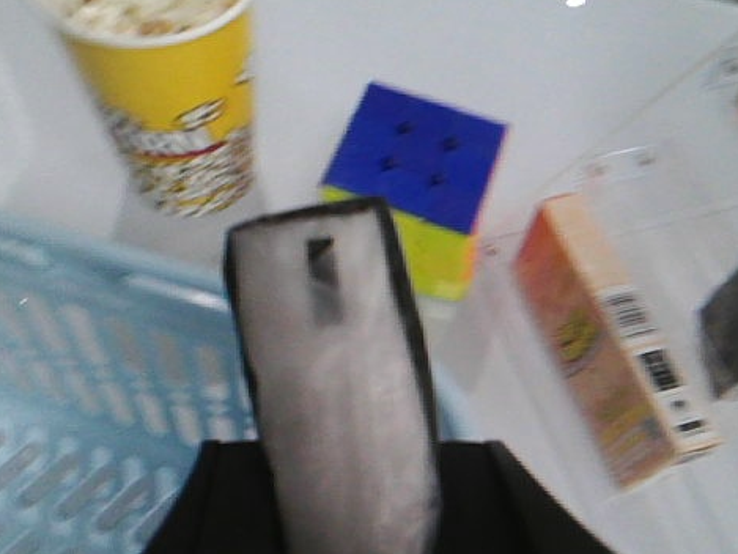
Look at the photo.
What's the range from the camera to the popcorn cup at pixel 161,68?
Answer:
The depth is 37.4cm.
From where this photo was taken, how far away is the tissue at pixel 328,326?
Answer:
It's about 9.4cm away.
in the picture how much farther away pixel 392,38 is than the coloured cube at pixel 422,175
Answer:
It's 17.3cm deeper.
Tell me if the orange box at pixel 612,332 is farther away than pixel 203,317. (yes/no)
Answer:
yes
